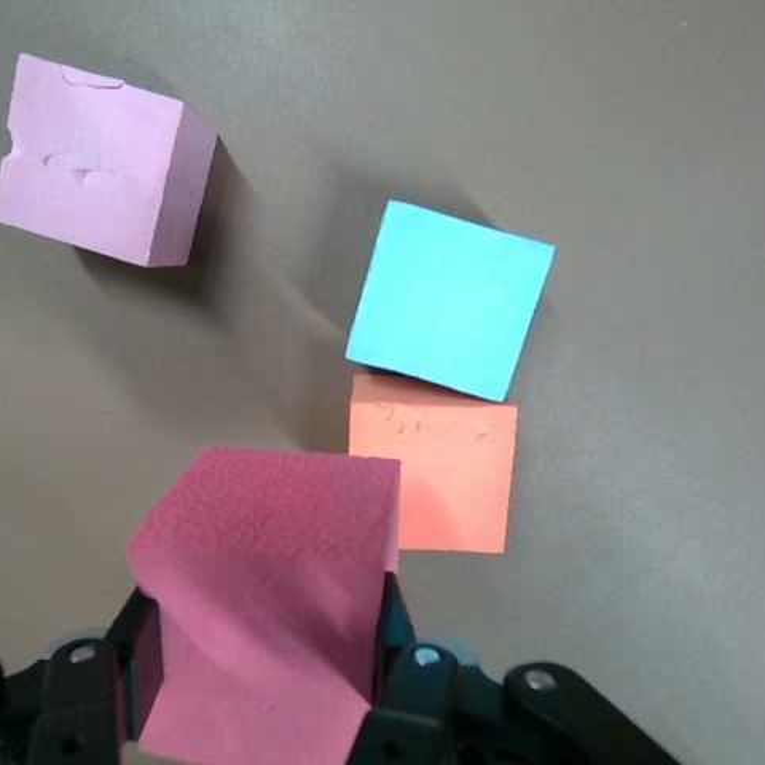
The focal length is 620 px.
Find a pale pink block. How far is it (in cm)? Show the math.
Pixel: (98, 158)
Edges: (77, 245), (124, 83)
Apparent span = √((124 - 77)² + (245 - 83)²) = 169 px
Physical span ≈ 6.0 cm
Distance from the camera = focal length · physical span / apparent span = 620 · 6.0 / 169 = 22.0 cm
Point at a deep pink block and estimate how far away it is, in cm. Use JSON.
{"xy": [265, 582], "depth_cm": 13.0}
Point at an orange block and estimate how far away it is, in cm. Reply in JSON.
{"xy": [432, 478], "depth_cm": 23.6}
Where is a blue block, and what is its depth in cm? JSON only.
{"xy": [451, 300], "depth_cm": 22.2}
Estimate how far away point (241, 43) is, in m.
0.265
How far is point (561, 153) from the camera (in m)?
0.263
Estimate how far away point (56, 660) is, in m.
0.114
